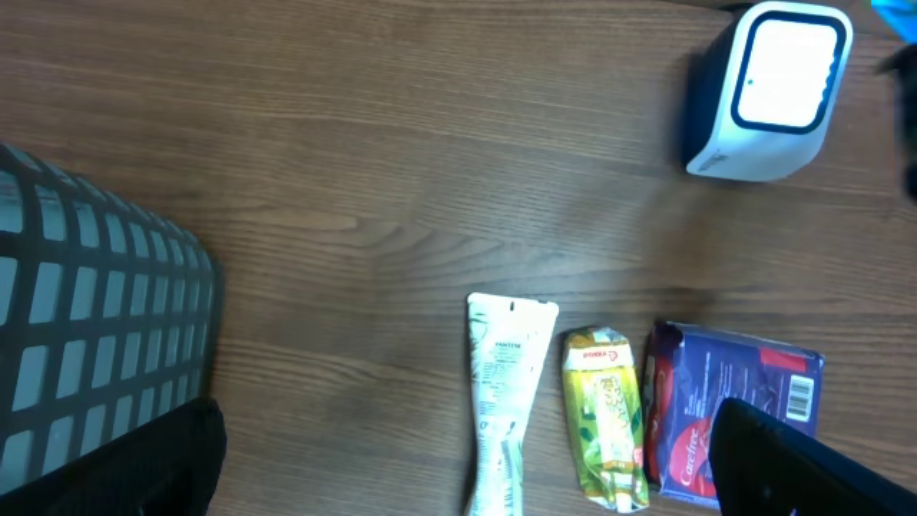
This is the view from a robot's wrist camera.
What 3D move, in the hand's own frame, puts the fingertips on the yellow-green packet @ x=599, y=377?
0.109 m to the right, then 0.171 m down, then 0.217 m forward
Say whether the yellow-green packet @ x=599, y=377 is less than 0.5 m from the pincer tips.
yes
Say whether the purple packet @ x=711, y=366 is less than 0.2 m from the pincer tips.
no
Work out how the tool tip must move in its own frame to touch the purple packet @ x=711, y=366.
0.190 m to the right, then 0.154 m down, then 0.210 m forward
